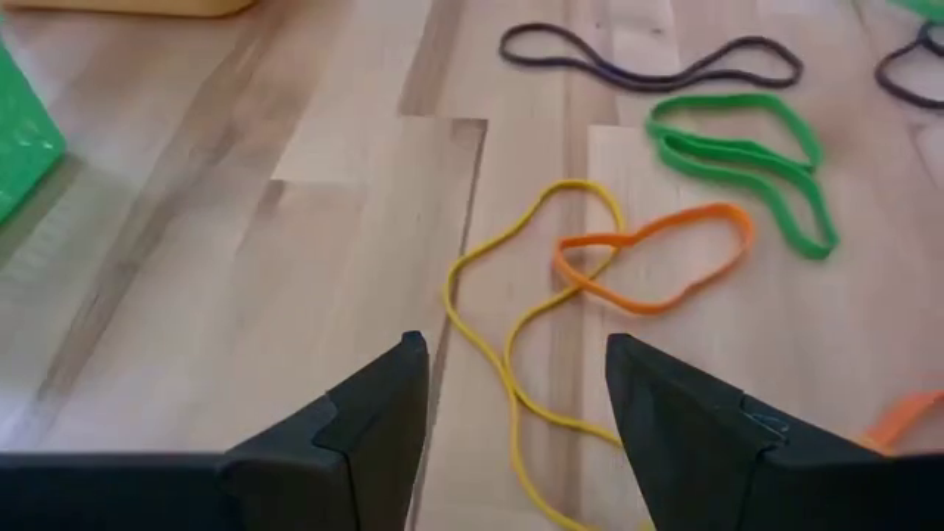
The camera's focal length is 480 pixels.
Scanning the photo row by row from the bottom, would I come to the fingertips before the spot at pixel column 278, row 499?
No.
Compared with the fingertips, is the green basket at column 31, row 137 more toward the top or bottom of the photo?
Top.
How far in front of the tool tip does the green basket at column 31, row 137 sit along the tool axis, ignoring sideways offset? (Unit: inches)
4.1 in.
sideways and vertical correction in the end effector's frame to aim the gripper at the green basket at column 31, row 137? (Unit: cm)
19.3 cm to the left, 4.0 cm up.
